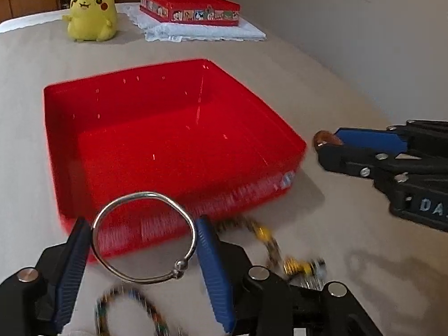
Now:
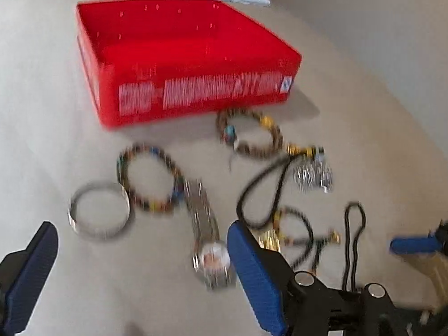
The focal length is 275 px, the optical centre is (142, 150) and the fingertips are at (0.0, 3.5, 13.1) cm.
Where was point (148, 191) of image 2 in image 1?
out of view
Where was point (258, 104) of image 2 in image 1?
[254, 206]
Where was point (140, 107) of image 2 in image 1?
[116, 247]
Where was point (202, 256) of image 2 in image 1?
out of view
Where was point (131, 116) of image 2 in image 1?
[107, 254]
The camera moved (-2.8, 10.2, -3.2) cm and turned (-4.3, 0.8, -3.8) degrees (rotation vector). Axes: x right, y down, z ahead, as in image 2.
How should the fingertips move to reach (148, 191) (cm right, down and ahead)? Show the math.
In image 1: out of view, so can't triangulate
Depth by eye ~ 22.0 cm
Right of the camera = (x - centre x) * depth / focal length = (148 - 142) * 22.0 / 275 = 0.5 cm
Down from the camera = (y - centre y) * depth / focal length = (191 - 150) * 22.0 / 275 = 3.3 cm
From the fingertips = (right, down, depth) - fingertips = (0.5, 3.3, 22.0) - (0.0, 3.5, 13.1) = (0.5, -0.2, 8.9) cm
Would closing now pinch that exact spot? no
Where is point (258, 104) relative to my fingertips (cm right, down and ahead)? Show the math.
In image 1: (254, 206)
Lens distortion: too large to triangulate
Depth by eye ~ 30.5 cm
Right of the camera ~ 13.9 cm
Down from the camera ~ -5.5 cm
From the fingertips = (right, down, depth) - fingertips = (13.9, -5.5, 30.5) - (0.0, 3.5, 13.1) = (13.9, -9.0, 17.4) cm
Would closing now pinch that exact spot? no
